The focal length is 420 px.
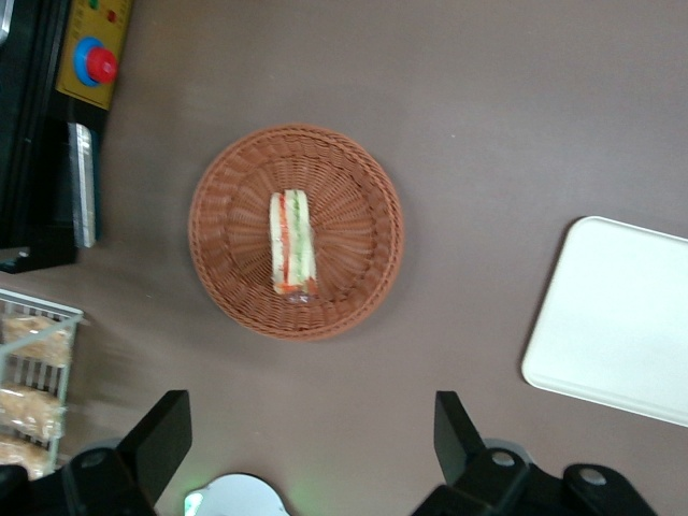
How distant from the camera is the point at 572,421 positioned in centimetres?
64.2

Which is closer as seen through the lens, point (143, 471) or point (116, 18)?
point (143, 471)

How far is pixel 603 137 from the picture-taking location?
57.2 centimetres

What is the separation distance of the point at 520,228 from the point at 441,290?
0.144 meters

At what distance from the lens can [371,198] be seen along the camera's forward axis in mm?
584

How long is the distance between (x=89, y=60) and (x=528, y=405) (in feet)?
2.535

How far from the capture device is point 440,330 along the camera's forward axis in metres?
0.631

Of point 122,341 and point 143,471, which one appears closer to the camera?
point 143,471

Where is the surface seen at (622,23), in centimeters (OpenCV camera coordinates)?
(36.4, -31.7, 54.7)

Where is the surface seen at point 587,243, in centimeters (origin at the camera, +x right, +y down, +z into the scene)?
(34.4, -2.9, 59.3)

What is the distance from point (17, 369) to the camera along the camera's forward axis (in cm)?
65.3

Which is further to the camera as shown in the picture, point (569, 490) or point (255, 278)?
point (255, 278)

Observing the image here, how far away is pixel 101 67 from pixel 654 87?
2.380 ft

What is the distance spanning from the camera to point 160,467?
124 mm

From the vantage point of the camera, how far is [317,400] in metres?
0.662

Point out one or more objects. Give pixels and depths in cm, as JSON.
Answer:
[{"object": "cream tray", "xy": [613, 312], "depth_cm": 60.8}, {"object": "round reddish-brown basket", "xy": [231, 173], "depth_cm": 57.9}, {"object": "red button", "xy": [100, 65], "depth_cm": 52.5}, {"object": "sandwich", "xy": [291, 242], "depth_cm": 53.0}]

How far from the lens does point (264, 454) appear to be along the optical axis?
68.3 centimetres

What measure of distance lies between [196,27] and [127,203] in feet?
0.895
